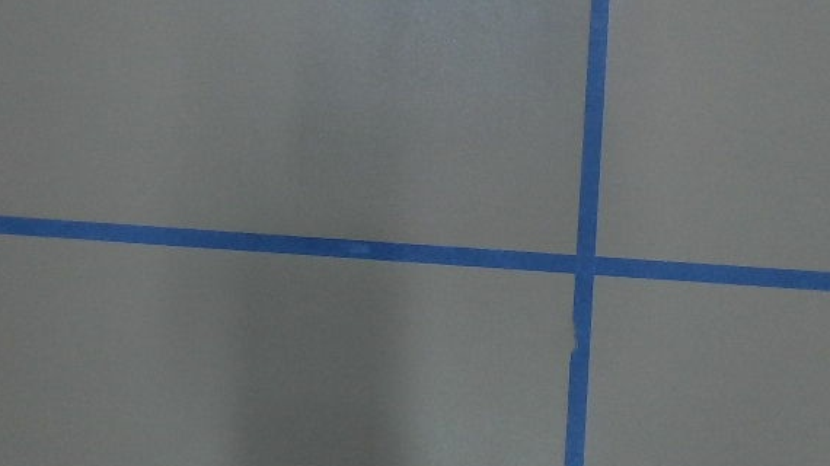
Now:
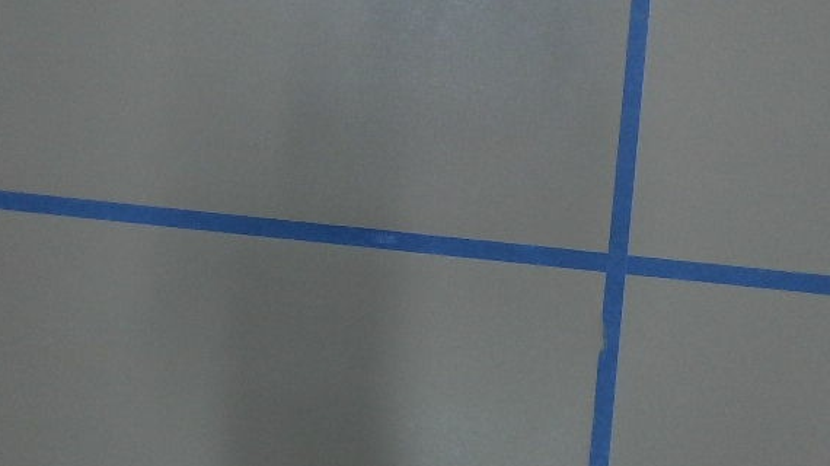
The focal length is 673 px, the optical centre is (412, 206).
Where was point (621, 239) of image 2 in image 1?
[588, 241]
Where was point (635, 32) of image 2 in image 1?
[595, 39]
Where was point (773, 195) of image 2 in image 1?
[736, 193]
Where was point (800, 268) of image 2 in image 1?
[764, 263]
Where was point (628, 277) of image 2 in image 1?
[596, 277]
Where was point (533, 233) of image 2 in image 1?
[503, 238]
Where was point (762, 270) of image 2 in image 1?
[727, 266]
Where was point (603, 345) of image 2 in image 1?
[575, 345]
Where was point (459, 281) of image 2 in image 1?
[432, 287]
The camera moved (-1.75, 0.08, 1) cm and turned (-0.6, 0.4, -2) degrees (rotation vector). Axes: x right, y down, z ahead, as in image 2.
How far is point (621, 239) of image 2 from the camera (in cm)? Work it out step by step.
Match in image 1: (588, 241)
Lens distortion: small
With the camera's turn undone = (588, 241) rotated by (0.6, -0.4, 2) degrees = (582, 240)
Shift in x = 582 - 621 = -39 px
Pixels from centre = 582 - 412 = 170 px
Depth = (focal length * move right - pixels from centre * move ahead) / shift = (673 * (-1.75) - 170 * 1) / (-39) = (-1177.75 - 170) / (-39) = -1347.75 / (-39) = 34.6 cm
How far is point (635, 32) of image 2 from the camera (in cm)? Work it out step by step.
Match in image 1: (595, 39)
Lens distortion: small
With the camera's turn undone = (595, 39) rotated by (0.6, -0.4, 2) degrees = (596, 38)
Shift in x = 596 - 635 = -39 px
Pixels from centre = 596 - 412 = 184 px
Depth = (focal length * move right - pixels from centre * move ahead) / shift = (673 * (-1.75) - 184 * 1) / (-39) = (-1177.75 - 184) / (-39) = -1361.75 / (-39) = 34.9 cm
